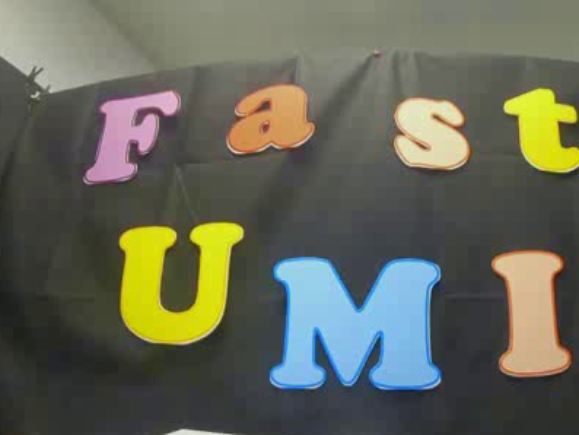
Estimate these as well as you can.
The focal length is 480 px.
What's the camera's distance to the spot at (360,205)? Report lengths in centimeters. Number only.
102.7
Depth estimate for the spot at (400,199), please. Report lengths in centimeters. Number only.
101.8
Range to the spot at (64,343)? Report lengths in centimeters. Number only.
98.6
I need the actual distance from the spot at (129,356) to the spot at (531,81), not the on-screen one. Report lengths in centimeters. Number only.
127.6
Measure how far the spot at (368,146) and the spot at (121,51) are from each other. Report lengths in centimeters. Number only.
211.3
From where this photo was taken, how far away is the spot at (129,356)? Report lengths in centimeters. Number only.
94.8
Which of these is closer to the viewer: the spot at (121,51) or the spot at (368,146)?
spot at (368,146)
